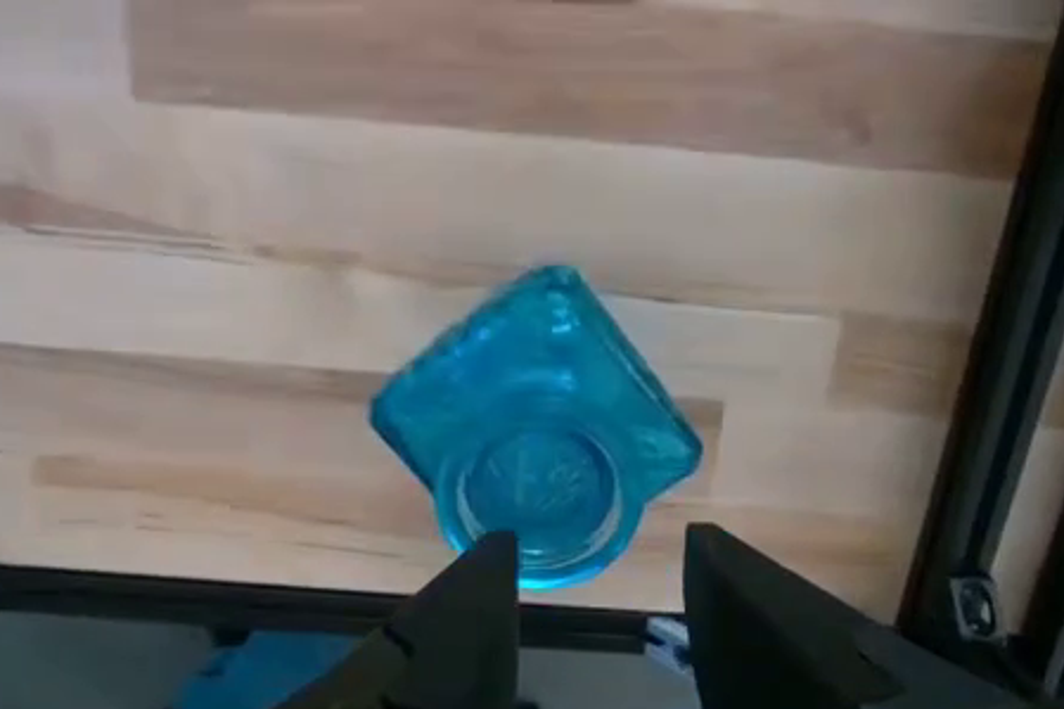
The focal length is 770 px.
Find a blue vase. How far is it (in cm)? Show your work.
Pixel: (527, 416)
Edge pixels: (436, 513), (643, 362)
Size in pixels = sqrt((643 - 436)**2 + (513 - 362)**2) = 256 px
True size ~ 6.4 cm
Distance from the camera = focal length * true size / size in pixels = 770 * 6.4 / 256 = 19.2 cm
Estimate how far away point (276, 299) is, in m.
0.280
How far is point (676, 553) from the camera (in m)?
0.317
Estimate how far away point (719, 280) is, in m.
0.279
